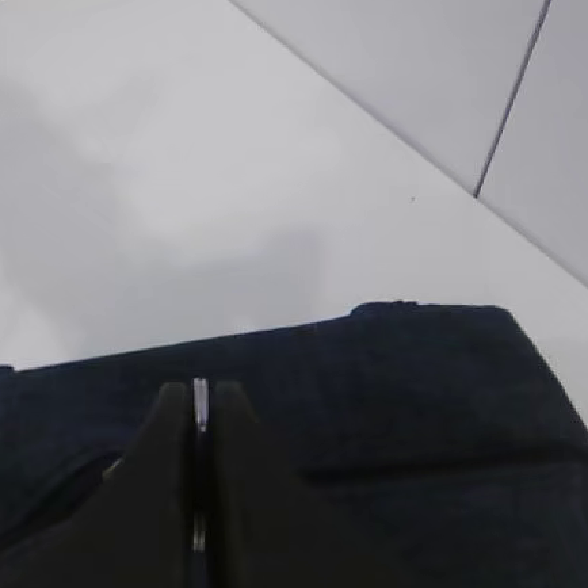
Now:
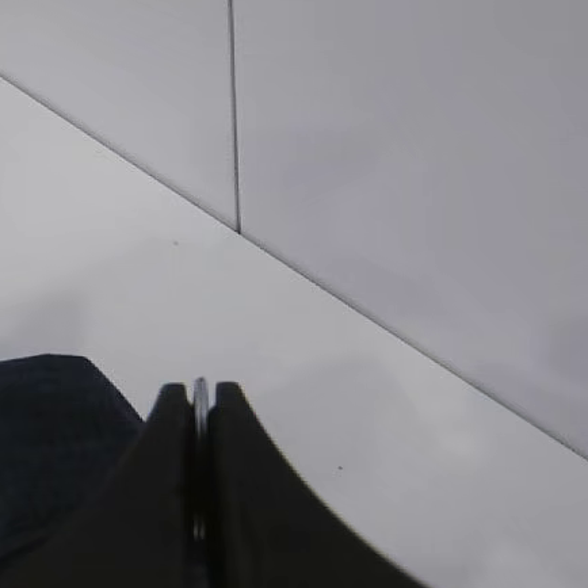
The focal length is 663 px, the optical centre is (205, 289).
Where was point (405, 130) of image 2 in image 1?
out of view
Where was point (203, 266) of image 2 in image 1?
[438, 224]
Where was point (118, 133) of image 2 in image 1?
[367, 84]
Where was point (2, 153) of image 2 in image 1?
[246, 87]
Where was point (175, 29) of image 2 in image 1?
out of view
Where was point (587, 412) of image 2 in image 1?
out of view
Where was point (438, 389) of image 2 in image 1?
out of view
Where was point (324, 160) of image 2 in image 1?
out of view
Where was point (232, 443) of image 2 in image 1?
on the gripper
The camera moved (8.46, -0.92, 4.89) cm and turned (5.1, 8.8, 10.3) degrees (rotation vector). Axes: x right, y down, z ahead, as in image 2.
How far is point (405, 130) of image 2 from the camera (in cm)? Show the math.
Match in image 1: out of view, so can't triangulate
Estimated depth ≈ 30.6 cm
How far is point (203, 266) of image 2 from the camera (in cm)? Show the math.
Match in image 1: (438, 224)
Lens distortion: small
Corrected for the turn = (438, 224) rotated by (-5.1, -8.8, -10.3) degrees = (319, 255)
Shift in x = 319 - 203 = 116 px
Pixels from centre = 319 - 205 = 114 px
Depth = (focal length * move right - pixels from centre * move ahead) / shift = (663 * 8.46 - 114 * 4.89) / 116 = (5608.98 - 557.46) / 116 = 5051.52 / 116 = 43.5 cm
